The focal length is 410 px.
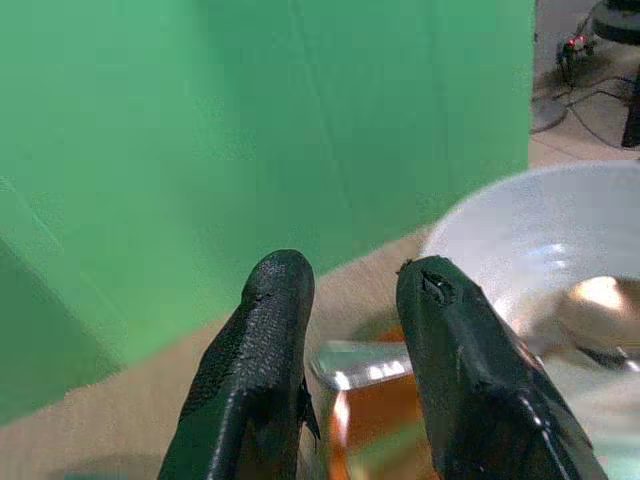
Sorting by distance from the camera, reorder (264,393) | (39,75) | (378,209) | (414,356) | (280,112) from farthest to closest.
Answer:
(378,209) → (280,112) → (39,75) → (414,356) → (264,393)

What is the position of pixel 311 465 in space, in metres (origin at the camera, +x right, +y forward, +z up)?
(-0.007, 0.207, -0.114)

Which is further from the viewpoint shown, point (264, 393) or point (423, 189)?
point (423, 189)

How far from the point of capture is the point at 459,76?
28.0 cm

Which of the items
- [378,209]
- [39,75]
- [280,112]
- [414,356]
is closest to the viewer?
[414,356]

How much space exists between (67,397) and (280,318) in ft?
1.01

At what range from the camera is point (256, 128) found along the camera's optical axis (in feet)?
0.82

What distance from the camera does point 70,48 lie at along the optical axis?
0.20 m

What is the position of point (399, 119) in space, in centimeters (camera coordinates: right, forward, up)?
(5.2, 28.1, 8.5)

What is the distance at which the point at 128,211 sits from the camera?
0.818 feet

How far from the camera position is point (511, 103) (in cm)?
30.7

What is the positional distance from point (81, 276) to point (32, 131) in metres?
0.09

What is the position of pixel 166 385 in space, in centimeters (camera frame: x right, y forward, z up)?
(-11.1, 28.3, -10.0)

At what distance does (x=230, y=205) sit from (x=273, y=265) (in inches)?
7.51

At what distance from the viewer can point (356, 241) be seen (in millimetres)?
325

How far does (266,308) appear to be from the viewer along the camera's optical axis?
7.2 cm

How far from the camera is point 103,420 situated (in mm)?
273

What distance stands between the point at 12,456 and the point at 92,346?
3.26 inches

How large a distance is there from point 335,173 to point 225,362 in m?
0.23

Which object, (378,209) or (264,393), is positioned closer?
(264,393)

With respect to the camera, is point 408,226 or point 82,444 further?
point 408,226

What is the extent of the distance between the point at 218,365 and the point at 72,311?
0.844 ft

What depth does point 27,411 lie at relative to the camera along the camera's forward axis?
293 millimetres
